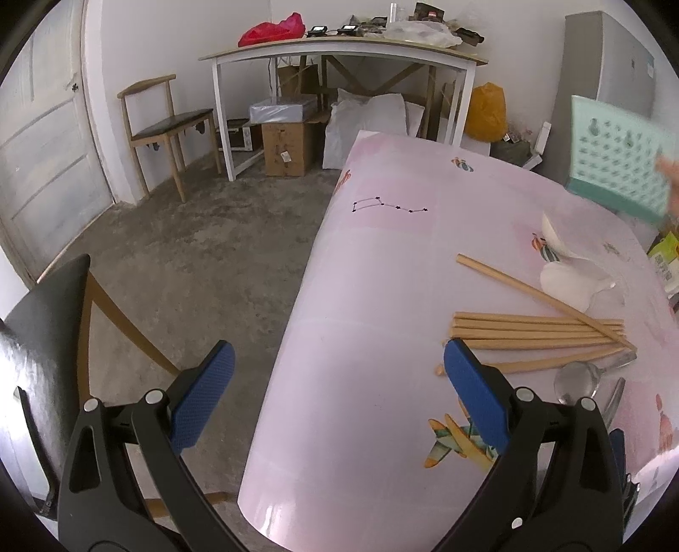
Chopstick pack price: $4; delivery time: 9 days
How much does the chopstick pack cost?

The chopstick pack costs $4.

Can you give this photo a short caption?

A gripper with blue pads reaches over a pink-covered table holding wooden sticks and cutlery.

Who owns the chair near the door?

Can't tell from the photo.

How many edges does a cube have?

Twelve edges.

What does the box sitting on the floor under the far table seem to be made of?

The brown box looks like it's made of cardboard.

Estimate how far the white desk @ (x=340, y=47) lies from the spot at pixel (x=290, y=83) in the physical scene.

The direct distance between the spot at pixel (x=290, y=83) and the white desk @ (x=340, y=47) works out to 36.0 inches.

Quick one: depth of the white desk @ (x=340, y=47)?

The camera is separated from the white desk @ (x=340, y=47) by 26.5 inches.

